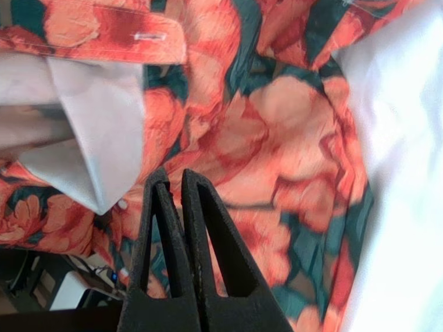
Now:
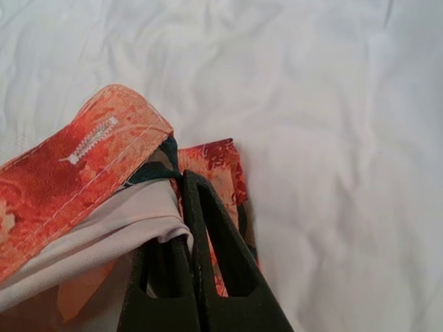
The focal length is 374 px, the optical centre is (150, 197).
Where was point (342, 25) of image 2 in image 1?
out of view
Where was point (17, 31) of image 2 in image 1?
out of view
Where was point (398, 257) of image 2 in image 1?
out of view
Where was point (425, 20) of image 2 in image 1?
out of view
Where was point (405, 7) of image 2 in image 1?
out of view
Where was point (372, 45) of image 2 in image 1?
out of view
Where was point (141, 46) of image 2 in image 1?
out of view
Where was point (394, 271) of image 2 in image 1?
out of view
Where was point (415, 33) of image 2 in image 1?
out of view
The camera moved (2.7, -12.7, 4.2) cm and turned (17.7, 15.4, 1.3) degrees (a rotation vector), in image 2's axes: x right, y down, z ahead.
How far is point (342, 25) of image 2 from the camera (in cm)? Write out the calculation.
Match in image 1: out of view, so can't triangulate
Estimated depth ≈ 22.9 cm
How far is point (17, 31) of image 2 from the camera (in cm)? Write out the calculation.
Match in image 1: out of view, so can't triangulate
Estimated depth ≈ 42.0 cm
